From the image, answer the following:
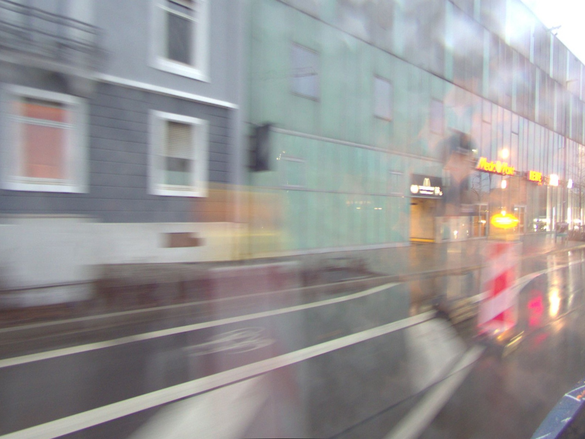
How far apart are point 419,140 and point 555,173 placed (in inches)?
841

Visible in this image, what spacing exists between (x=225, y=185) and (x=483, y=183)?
19.4 metres

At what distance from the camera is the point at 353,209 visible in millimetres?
16019

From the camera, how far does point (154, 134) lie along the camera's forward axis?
10203 millimetres

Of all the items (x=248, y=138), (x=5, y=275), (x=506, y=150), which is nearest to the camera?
(x=5, y=275)

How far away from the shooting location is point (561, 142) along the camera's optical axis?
113ft

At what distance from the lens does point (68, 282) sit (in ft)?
19.3

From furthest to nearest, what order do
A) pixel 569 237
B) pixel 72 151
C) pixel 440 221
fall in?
pixel 569 237
pixel 440 221
pixel 72 151

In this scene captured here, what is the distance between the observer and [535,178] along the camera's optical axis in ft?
96.9

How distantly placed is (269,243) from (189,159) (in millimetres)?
4004

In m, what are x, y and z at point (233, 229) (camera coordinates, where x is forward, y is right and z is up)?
(11.87, -1.95, -0.31)

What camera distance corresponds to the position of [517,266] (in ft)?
15.0

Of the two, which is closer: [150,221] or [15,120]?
[15,120]

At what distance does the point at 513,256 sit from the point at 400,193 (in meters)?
14.0

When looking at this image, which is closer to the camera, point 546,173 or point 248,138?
point 248,138

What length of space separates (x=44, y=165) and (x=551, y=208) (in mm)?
37859

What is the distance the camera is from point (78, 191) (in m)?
9.03

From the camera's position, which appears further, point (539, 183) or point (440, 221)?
point (539, 183)

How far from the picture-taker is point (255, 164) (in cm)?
1213

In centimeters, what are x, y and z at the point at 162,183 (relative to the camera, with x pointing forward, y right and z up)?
(1066, -386, 103)

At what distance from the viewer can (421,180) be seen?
19.5 meters

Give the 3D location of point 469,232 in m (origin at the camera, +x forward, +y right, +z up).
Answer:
(23.03, 11.12, -0.76)

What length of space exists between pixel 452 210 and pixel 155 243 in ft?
57.3
